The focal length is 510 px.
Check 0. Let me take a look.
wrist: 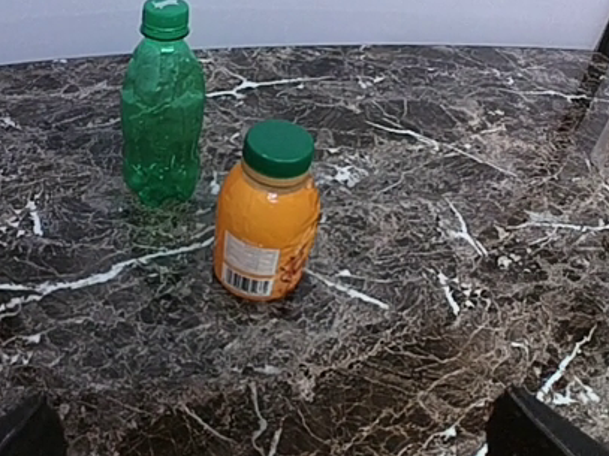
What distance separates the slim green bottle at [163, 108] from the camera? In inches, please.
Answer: About 13.1 in.
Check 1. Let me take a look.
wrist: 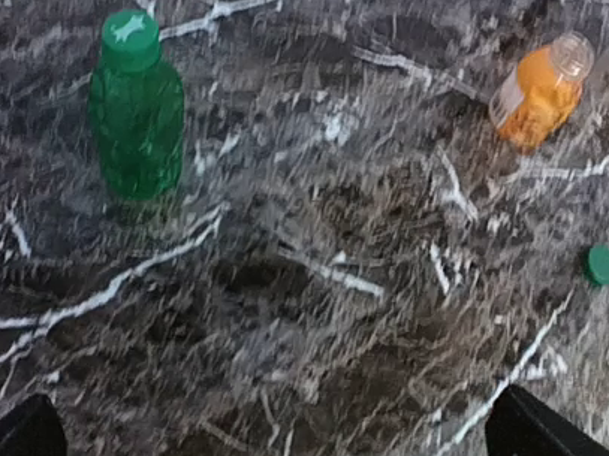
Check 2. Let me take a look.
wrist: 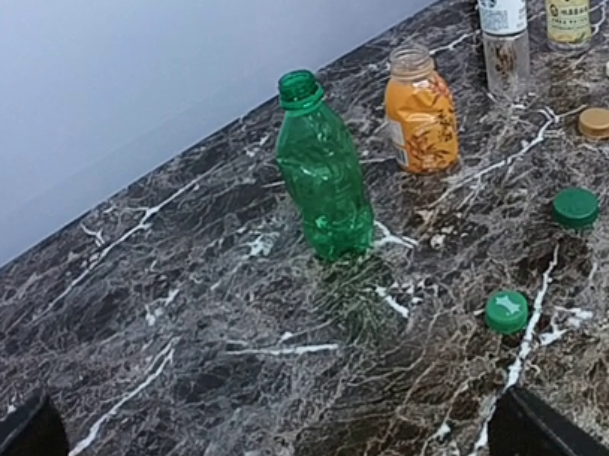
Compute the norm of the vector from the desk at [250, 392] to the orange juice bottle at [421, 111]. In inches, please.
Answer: About 10.8 in.
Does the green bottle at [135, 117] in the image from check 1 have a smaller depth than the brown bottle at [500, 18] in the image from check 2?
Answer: Yep.
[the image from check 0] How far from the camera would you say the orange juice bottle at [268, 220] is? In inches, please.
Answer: About 11.5 in.
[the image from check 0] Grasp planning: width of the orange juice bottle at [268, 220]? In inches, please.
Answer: About 2.5 in.
